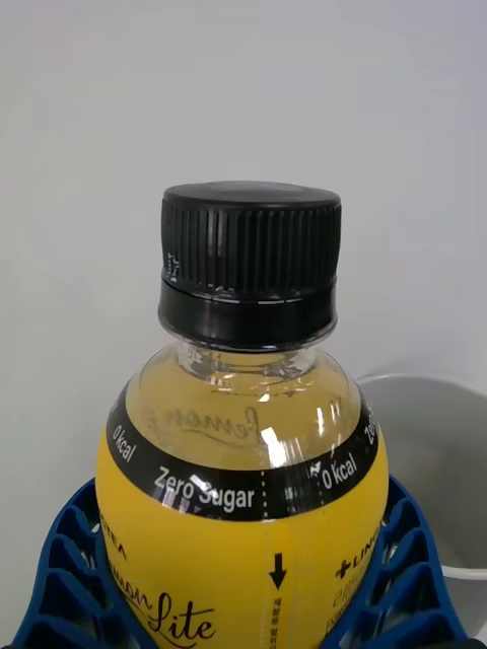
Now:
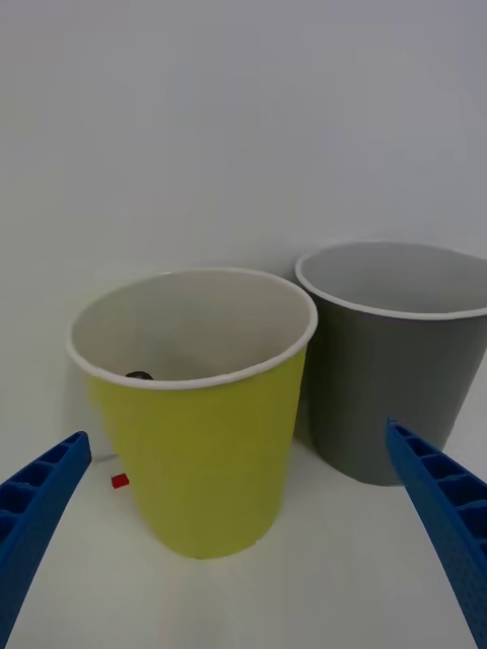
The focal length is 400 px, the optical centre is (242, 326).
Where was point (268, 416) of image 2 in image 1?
out of view
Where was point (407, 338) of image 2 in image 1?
[469, 590]
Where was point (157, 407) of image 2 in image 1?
out of view
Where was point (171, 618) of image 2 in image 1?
out of view
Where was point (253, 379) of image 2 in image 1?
out of view
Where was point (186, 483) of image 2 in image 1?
out of view
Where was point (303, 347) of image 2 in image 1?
out of view
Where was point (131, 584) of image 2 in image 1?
out of view
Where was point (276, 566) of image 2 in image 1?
out of view
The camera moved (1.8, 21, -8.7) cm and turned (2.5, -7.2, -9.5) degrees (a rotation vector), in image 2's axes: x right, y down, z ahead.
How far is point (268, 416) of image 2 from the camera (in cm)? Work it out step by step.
In image 1: out of view, so can't triangulate
Depth by eye: about 30.4 cm
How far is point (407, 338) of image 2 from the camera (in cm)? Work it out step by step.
In image 1: (469, 590)
Lens distortion: small
With the camera's turn undone = (469, 590) rotated by (-2.5, 7.2, 9.5) degrees = (494, 681)
Shift in y = 681 - 338 = 343 px
Pixels from centre = 681 - 326 = 355 px
Depth = (focal length * move down - pixels from centre * move ahead) / shift = (400 * 21 - 355 * (-8.7)) / 343 = (8400 - (-3088.5)) / 343 = 11488.5 / 343 = 33.5 cm
